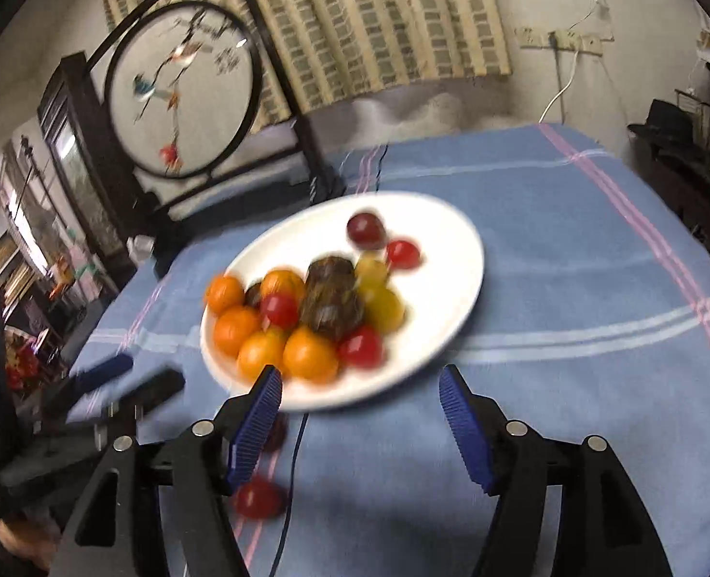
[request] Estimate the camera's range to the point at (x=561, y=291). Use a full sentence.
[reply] From where the picture was taken, the point at (x=561, y=291) is about 7.6 inches away.
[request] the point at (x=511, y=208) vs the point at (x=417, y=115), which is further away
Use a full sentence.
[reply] Given the point at (x=511, y=208) and the point at (x=417, y=115), the farther one from the lens is the point at (x=417, y=115).
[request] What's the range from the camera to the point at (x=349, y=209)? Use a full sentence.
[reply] Relative to the camera, the point at (x=349, y=209) sits at a depth of 13.2 inches.
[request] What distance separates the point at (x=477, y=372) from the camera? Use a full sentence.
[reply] Measured from the camera, the point at (x=477, y=372) is 6.8 inches away.
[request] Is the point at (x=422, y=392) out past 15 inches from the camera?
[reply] No.
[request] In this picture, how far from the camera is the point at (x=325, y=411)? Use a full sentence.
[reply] The image puts the point at (x=325, y=411) at a depth of 7.3 inches.
